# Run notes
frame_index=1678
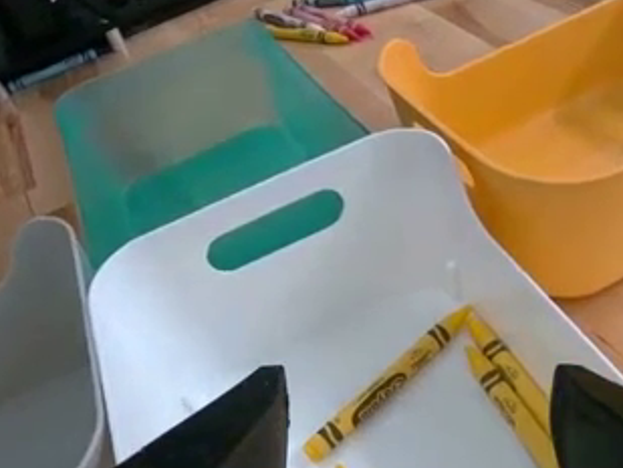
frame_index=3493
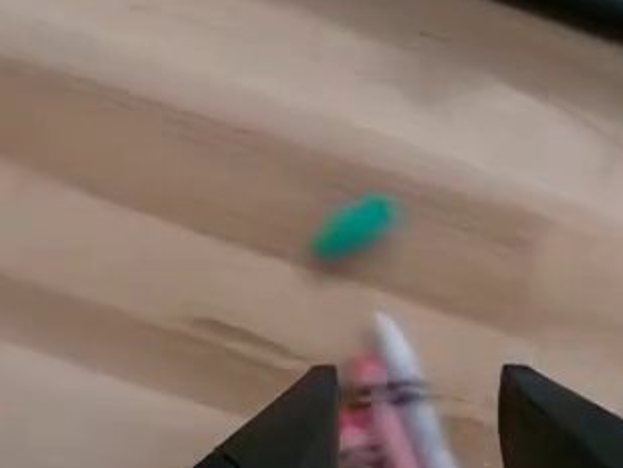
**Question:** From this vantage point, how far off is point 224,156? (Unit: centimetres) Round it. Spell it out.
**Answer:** Nineteen centimetres

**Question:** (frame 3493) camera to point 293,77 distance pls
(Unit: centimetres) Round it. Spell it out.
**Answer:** Nineteen centimetres

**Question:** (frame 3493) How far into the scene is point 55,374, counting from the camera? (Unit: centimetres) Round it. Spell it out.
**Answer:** Seventeen centimetres

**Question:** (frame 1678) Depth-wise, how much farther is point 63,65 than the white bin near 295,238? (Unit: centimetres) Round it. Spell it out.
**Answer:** Thirty-one centimetres

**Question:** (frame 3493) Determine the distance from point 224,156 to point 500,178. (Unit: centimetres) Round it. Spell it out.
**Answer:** Eight centimetres

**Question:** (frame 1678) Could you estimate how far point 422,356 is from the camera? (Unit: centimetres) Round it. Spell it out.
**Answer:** Twenty-six centimetres

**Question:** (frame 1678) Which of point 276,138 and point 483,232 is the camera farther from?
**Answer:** Point 276,138

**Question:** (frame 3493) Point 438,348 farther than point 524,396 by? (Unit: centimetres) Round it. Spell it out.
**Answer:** Nine centimetres

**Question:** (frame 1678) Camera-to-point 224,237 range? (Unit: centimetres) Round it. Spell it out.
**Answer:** Twenty-six centimetres

